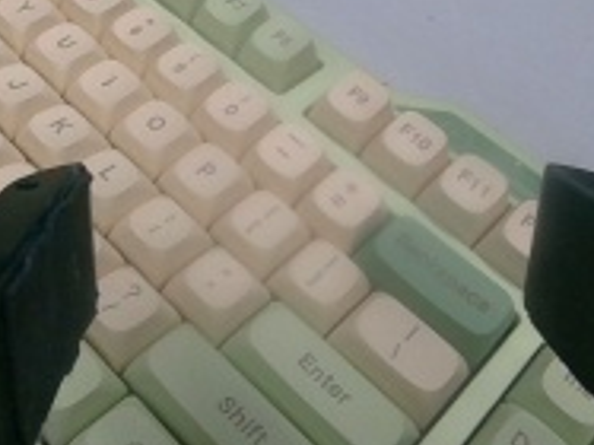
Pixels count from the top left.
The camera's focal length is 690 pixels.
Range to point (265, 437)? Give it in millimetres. 133 millimetres.
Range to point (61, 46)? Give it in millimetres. 182 millimetres.
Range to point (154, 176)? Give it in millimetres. 168 millimetres.
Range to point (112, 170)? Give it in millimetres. 162 millimetres.
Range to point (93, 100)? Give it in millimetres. 174 millimetres.
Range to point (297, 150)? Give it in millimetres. 173 millimetres.
